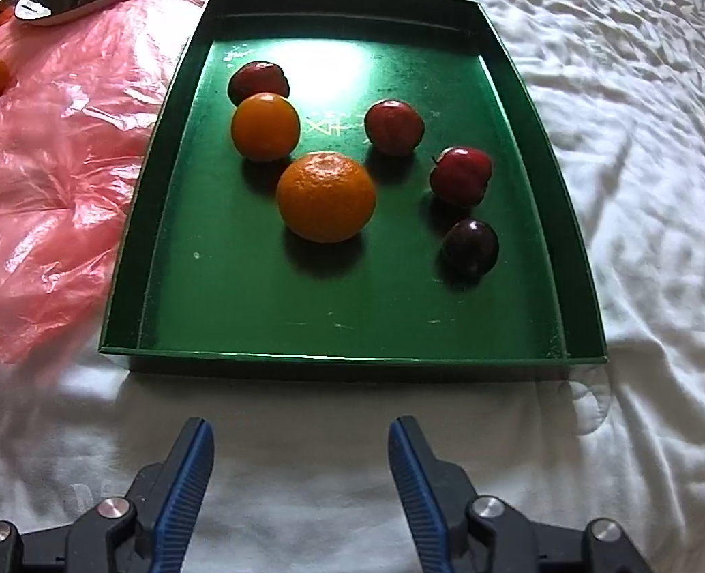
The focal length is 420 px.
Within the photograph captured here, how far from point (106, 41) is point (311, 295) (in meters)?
0.267

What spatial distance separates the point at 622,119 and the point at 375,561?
36.3 centimetres

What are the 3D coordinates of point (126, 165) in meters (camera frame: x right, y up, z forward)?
(-0.124, 0.070, 0.204)

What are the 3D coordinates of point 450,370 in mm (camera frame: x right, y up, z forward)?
(40, -33, 163)

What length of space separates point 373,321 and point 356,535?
3.72 inches

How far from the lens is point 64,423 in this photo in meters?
0.152

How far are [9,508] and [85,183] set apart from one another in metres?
0.182

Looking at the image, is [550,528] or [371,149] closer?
[550,528]

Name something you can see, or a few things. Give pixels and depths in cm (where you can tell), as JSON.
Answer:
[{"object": "plastic sheet", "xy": [27, 188], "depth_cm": 19.7}, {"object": "tray", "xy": [571, 297], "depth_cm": 19.6}, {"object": "bed", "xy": [687, 134]}]

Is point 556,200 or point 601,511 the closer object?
point 601,511

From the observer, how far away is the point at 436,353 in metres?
0.190

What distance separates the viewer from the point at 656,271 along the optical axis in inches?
8.37

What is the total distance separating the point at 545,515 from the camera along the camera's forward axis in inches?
6.21

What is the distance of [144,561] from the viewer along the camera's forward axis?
0.058 metres

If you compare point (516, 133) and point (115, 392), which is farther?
point (516, 133)

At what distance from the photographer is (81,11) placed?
0.901 feet

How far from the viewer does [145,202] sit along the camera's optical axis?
18.4 centimetres

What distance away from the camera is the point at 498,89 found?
0.887 feet
